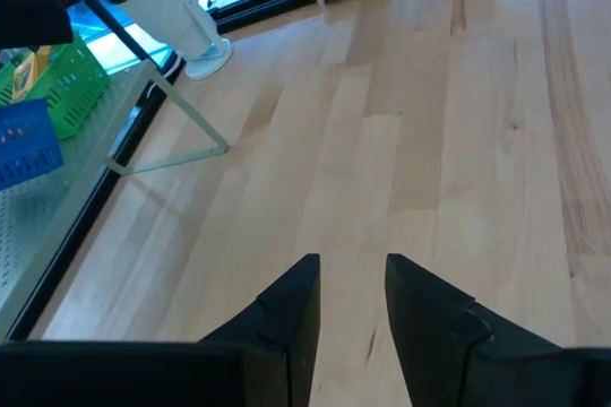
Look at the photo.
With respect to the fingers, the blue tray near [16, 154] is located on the left.
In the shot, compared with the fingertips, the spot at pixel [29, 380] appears lower.
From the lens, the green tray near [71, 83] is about 37.3 cm away.
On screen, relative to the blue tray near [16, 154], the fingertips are lower.
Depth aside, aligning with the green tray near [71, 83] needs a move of 26.4 cm left and 4.8 cm up.
